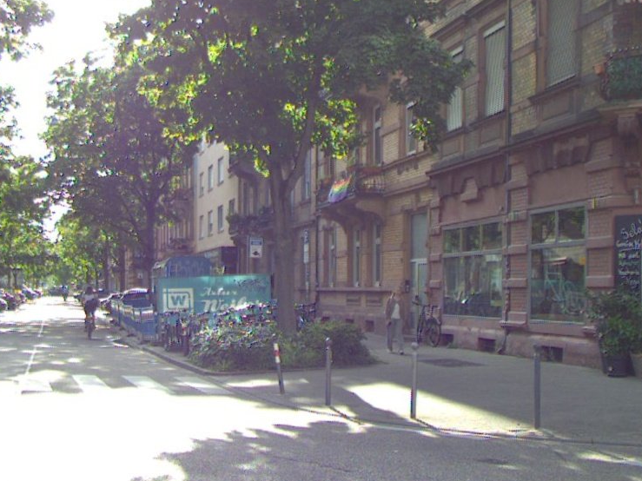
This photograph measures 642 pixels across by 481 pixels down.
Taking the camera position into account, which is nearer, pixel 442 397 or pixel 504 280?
pixel 442 397

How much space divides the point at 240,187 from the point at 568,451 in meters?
39.3

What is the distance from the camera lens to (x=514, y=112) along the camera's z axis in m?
19.6

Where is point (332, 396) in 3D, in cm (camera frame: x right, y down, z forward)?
(13, 218, 1252)

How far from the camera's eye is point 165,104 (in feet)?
62.9

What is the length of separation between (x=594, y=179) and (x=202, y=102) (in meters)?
7.72

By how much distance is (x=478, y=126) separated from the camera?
2136cm

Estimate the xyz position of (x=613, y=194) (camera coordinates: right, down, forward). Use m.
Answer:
(5.16, -0.78, 16.42)

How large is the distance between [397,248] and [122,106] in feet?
61.4

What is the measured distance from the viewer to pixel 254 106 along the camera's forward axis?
2167 centimetres

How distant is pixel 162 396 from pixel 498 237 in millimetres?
10640

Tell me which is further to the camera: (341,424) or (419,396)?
(419,396)

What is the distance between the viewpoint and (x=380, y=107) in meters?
27.5

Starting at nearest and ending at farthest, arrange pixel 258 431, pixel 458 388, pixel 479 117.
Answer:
1. pixel 258 431
2. pixel 458 388
3. pixel 479 117

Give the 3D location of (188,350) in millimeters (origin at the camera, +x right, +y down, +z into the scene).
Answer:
(-2970, 2354, 18840)

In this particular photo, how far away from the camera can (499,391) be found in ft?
42.2

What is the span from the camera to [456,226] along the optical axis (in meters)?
22.5

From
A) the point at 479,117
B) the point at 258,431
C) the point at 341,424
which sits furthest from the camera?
the point at 479,117

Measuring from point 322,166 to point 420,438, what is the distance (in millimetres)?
24766

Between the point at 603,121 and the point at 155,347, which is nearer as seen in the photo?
the point at 603,121

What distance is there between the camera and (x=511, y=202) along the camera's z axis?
1959cm

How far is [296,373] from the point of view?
15499 mm

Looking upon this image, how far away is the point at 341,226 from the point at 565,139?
1363 cm
